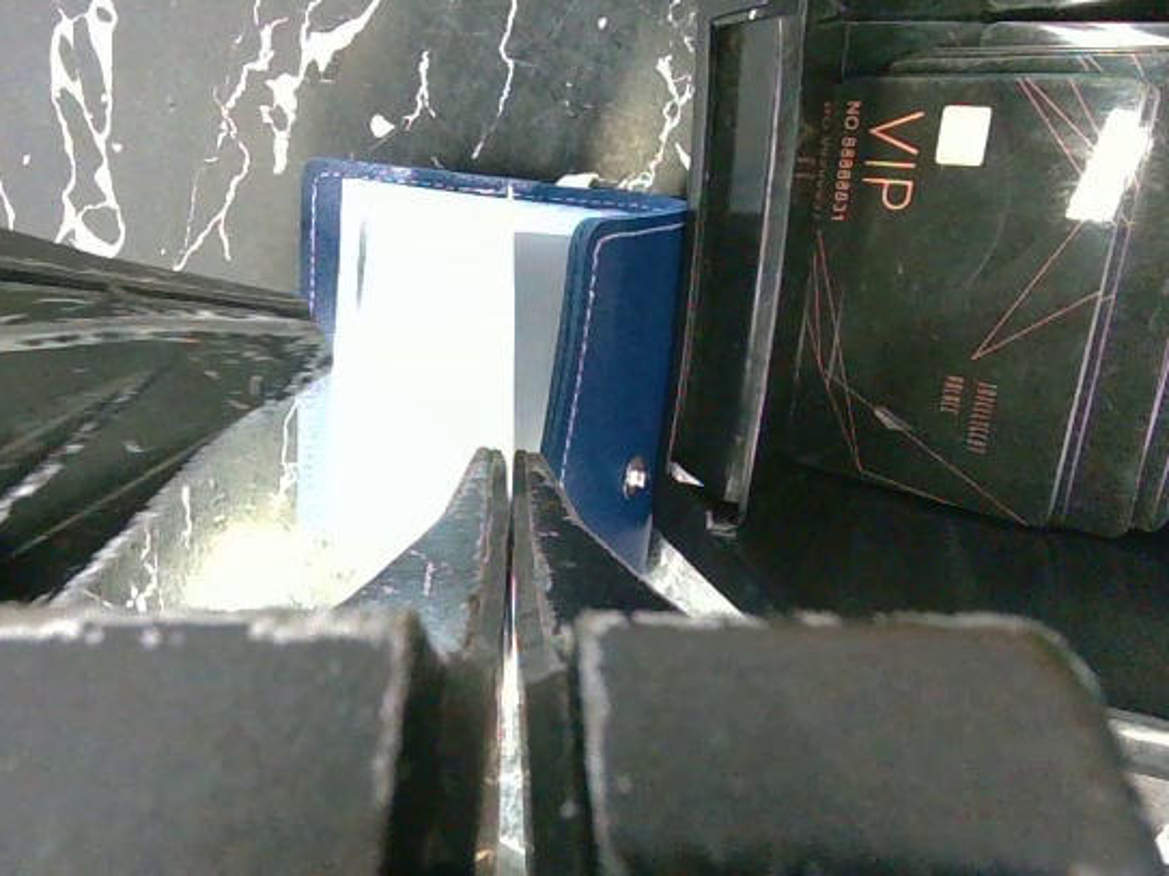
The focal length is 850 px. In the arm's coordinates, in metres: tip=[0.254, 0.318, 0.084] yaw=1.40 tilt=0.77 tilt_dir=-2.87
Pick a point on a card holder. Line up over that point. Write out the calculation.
Card holder: pixel (494, 311)
Spot straight below the gripper: (626, 393)
Error right in the image ≈ -0.016 m
Error up in the image ≈ 0.026 m
Image right, in the arm's axes = (cos(yaw), sin(yaw)) = (cos(1.40), sin(1.40)) = (0.170, 0.985)
Image up, in the arm's axes = (-sin(yaw), cos(yaw)) = (-0.985, 0.170)
Move = error right · image right + error up · image up = -0.016 · (0.170, 0.985) + 0.026 · (-0.985, 0.170) = (-0.028, -0.011) m
Goal = tip + move = (0.254, 0.318) + (-0.028, -0.011) = (0.226, 0.307) m
Length of the move = √((-0.028)² + (-0.011)²) = 0.030 m
Lined up already (within 0.02 m)? 0.030 ≥ 0.02, so no
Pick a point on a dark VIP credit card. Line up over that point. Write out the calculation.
Dark VIP credit card: pixel (967, 257)
Spot straight below the gripper: (626, 393)
Error right in the image ≈ 0.074 m
Error up in the image ≈ 0.036 m
Image right, in the arm's axes = (cos(yaw), sin(yaw)) = (cos(1.40), sin(1.40)) = (0.170, 0.985)
Image up, in the arm's axes = (-sin(yaw), cos(yaw)) = (-0.985, 0.170)
Move = error right · image right + error up · image up = 0.074 · (0.170, 0.985) + 0.036 · (-0.985, 0.170) = (-0.023, 0.079) m
Goal = tip + move = (0.254, 0.318) + (-0.023, 0.079) = (0.231, 0.397) m
Length of the move = √((-0.023)² + 0.079²) = 0.082 m
Lined up already (within 0.02 m)? 0.082 ≥ 0.02, so no
